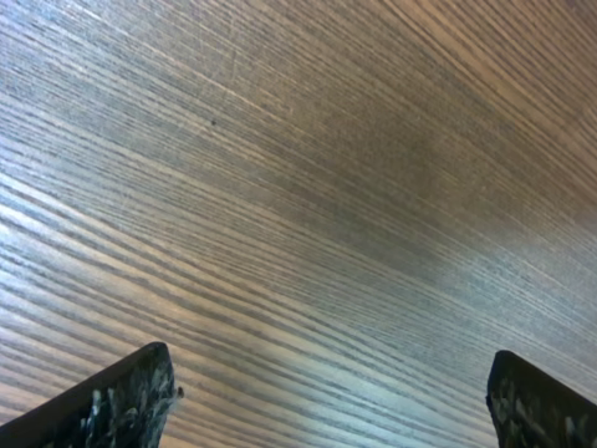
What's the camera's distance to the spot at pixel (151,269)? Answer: approximately 16.6 centimetres
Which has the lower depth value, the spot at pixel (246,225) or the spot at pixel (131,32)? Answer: the spot at pixel (131,32)
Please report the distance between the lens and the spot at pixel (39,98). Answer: approximately 14.0 centimetres
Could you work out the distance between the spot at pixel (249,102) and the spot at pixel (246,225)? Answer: approximately 4.8 centimetres
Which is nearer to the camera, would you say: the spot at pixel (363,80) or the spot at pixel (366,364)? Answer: the spot at pixel (363,80)
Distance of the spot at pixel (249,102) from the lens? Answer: approximately 15.1 centimetres
